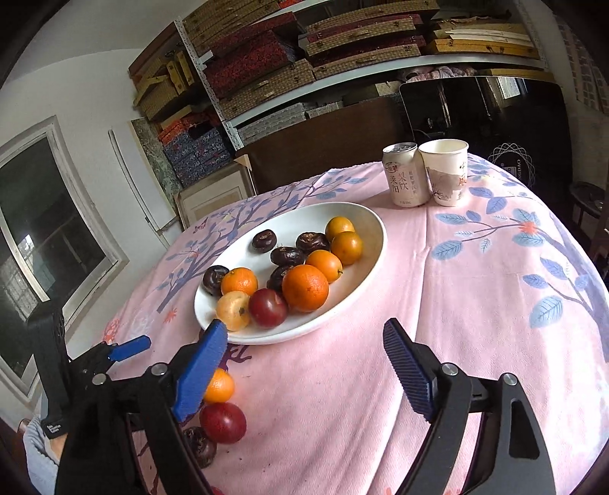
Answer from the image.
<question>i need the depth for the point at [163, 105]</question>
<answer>Its depth is about 109.6 centimeters.</answer>
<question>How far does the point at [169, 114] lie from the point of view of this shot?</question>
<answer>Looks like 124.7 centimeters.</answer>
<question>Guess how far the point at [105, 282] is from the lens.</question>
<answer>The depth is 99.8 centimeters.</answer>
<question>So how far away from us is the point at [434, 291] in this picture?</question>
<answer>Its depth is about 19.4 centimeters.</answer>
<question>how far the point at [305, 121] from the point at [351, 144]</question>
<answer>Approximately 25.8 centimeters.</answer>
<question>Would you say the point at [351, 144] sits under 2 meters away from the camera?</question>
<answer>yes</answer>
